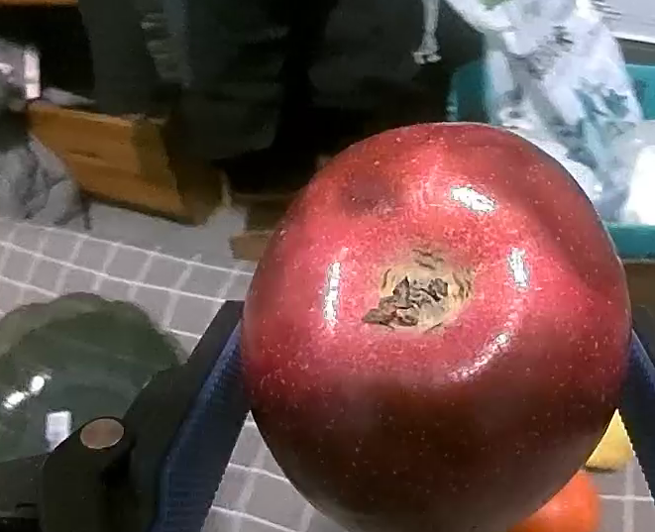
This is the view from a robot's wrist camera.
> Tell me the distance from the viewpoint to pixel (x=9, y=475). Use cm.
The camera sees pixel (x=9, y=475) at a depth of 7.8 cm.
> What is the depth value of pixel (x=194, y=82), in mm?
From the lens, pixel (x=194, y=82) is about 646 mm away.
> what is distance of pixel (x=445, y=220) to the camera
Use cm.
Along the camera's viewing axis, pixel (x=445, y=220) is 8.2 cm out.
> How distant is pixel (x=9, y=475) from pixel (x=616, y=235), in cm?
The segment joining pixel (x=616, y=235) and pixel (x=9, y=475) has a length of 54.6 cm.
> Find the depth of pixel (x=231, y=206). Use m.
The depth of pixel (x=231, y=206) is 1.095 m.
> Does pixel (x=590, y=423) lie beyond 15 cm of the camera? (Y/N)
N
